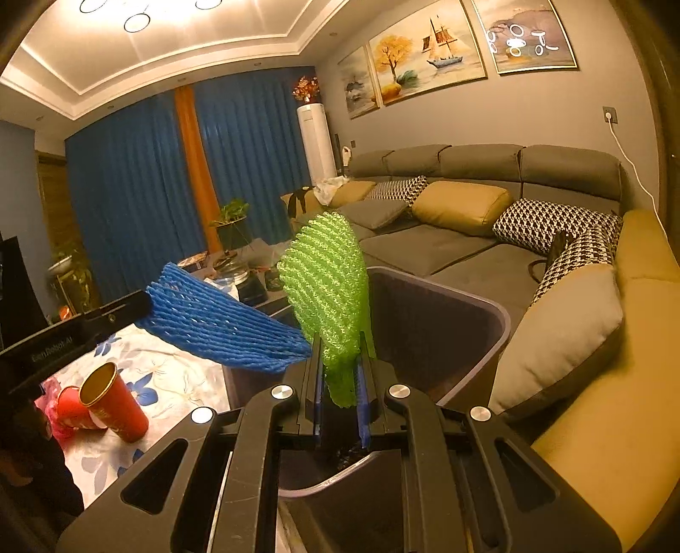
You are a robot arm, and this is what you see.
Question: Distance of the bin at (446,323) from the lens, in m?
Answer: Seen from the camera, the bin at (446,323) lies at a depth of 0.25 meters.

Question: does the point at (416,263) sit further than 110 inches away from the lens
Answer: No

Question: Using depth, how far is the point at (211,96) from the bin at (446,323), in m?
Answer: The estimated distance from the bin at (446,323) to the point at (211,96) is 3.59 meters.

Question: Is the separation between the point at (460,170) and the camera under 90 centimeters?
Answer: No

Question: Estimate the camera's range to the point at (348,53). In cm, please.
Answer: The point at (348,53) lies at roughly 217 centimeters from the camera.

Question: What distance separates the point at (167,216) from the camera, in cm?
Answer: The point at (167,216) sits 262 centimeters from the camera.

